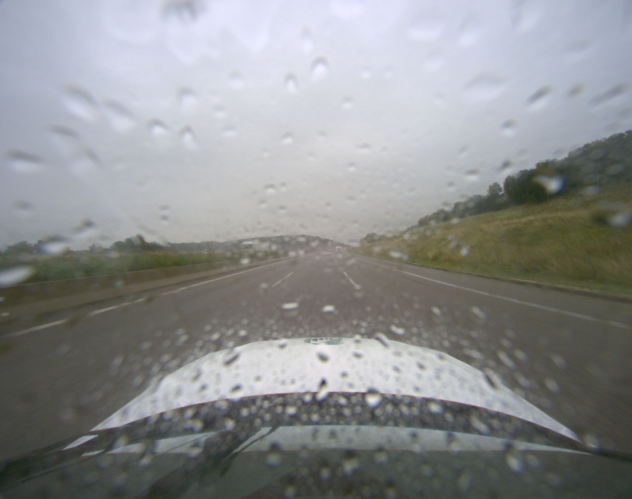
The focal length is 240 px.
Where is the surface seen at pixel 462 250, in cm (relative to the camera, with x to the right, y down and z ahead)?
(1305, 17, 2178)

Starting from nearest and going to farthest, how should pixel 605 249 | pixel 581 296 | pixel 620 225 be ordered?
1. pixel 581 296
2. pixel 605 249
3. pixel 620 225

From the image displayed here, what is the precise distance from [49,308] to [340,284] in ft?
29.0

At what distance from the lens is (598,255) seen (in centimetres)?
1076

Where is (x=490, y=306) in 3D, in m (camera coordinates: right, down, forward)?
(4.40, 1.48, 6.10)

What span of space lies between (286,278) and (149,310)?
22.9 feet

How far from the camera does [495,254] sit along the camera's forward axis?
16971mm

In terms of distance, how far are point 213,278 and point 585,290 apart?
1581cm

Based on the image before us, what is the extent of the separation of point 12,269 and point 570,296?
1531 cm

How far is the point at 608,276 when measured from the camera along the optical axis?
9.75m

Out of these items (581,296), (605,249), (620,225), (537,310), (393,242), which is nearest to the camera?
(537,310)

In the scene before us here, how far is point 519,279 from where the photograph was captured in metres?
10.5

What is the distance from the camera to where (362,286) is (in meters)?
9.50

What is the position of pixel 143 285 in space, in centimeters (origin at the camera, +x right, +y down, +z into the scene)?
(-696, 144, 928)

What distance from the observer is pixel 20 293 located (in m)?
5.62

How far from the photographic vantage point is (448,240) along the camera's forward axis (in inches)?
1089

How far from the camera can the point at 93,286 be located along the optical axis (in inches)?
288

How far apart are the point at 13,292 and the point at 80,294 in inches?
58.9

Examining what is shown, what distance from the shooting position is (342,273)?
14.6m

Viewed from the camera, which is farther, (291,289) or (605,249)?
(605,249)

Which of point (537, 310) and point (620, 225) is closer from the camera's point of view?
point (537, 310)

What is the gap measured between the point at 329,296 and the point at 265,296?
209 cm

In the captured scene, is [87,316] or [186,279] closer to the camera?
[87,316]
